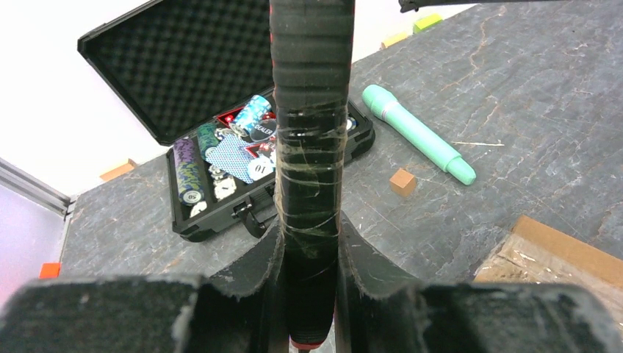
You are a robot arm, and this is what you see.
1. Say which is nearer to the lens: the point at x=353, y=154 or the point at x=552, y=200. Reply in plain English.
The point at x=552, y=200 is in front.
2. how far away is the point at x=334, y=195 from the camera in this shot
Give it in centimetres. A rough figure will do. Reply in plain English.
About 9 centimeters.
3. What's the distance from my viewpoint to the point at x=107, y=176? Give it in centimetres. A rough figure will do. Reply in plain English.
Looks like 69 centimeters.
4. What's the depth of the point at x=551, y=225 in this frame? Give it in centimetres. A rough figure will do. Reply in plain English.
The camera is 37 centimeters from the point at x=551, y=225.
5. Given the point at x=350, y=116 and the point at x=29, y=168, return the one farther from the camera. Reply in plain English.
The point at x=29, y=168.
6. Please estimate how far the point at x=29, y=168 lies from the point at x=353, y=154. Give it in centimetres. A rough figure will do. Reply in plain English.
Roughly 66 centimeters.
